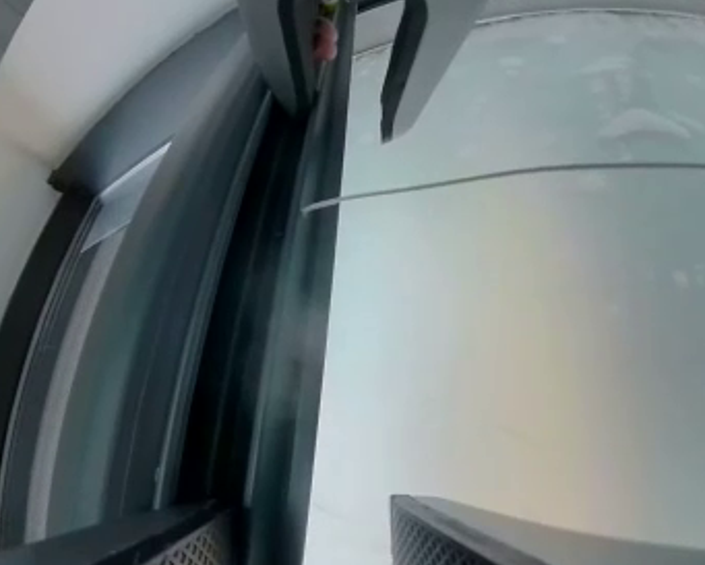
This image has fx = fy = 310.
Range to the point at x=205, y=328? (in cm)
Estimated at 9.7 cm.

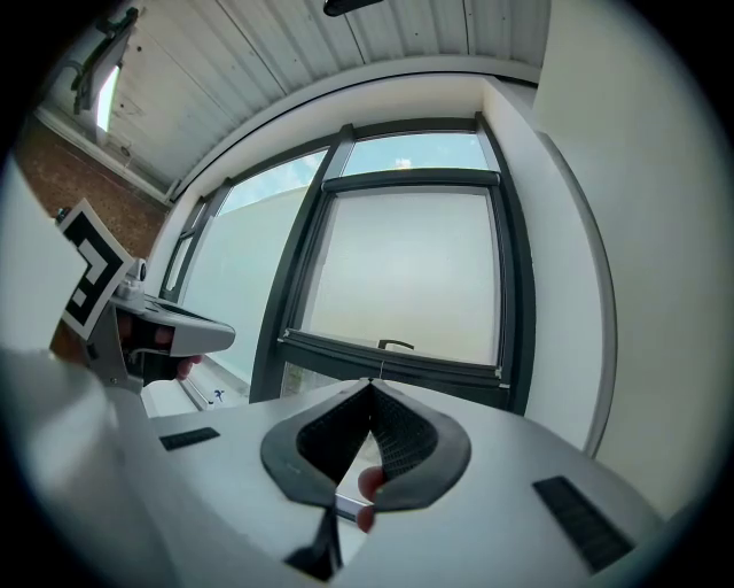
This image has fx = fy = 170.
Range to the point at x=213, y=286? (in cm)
Estimated at 104.1 cm.

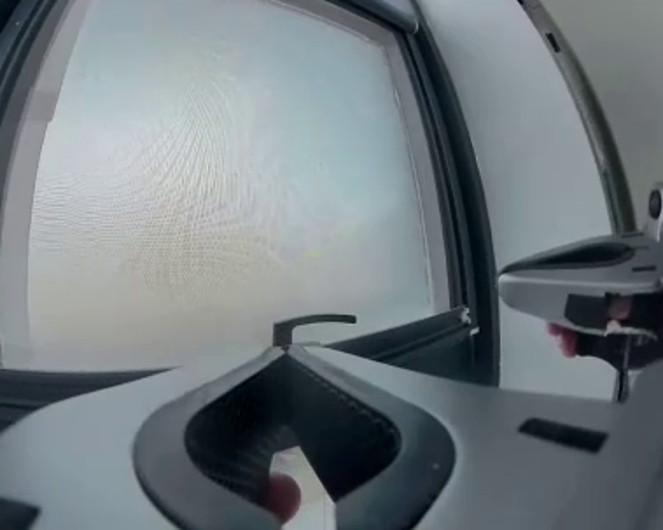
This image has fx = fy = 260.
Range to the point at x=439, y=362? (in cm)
Estimated at 47.9 cm.

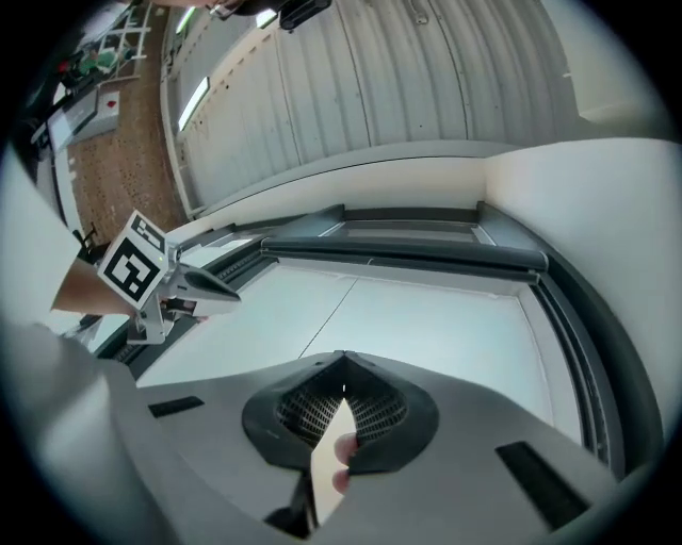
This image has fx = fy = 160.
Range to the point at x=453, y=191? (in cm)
Estimated at 75.4 cm.

